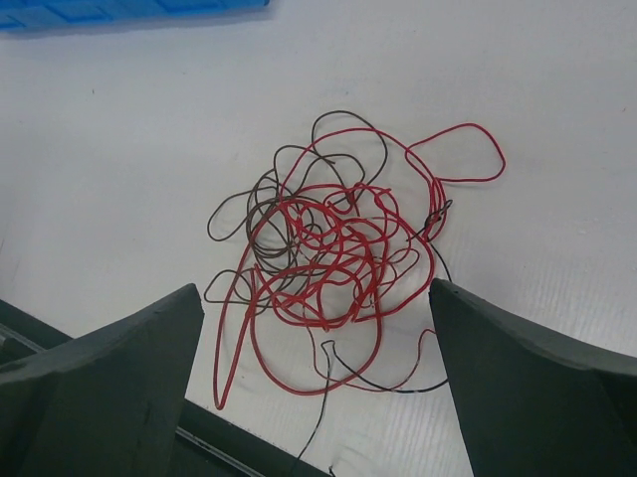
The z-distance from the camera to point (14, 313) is 18.0 inches.
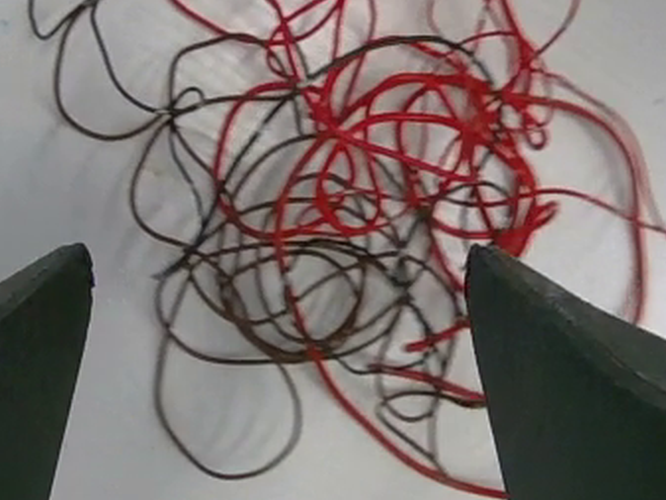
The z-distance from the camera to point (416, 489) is 11.8 inches.
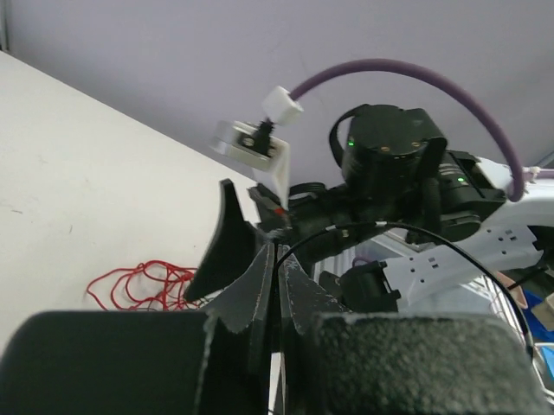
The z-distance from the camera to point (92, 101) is 25.5 inches.
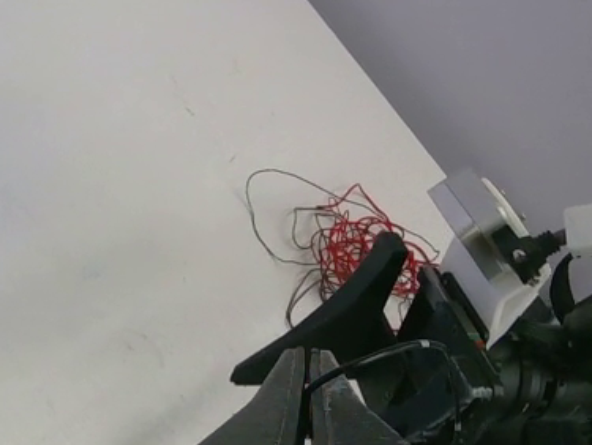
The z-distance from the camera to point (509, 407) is 12.0 inches.
